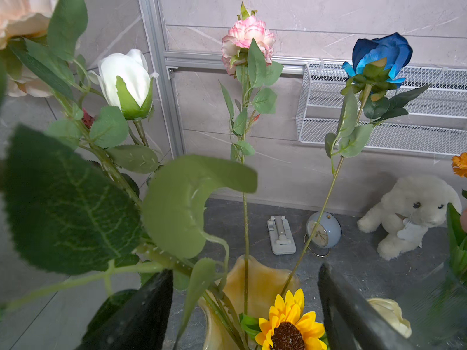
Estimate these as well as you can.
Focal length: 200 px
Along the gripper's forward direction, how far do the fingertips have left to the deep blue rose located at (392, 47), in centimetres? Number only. 18.1
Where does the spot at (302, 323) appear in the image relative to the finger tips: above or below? below
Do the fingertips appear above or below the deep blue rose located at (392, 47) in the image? below
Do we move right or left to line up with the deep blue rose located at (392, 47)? right
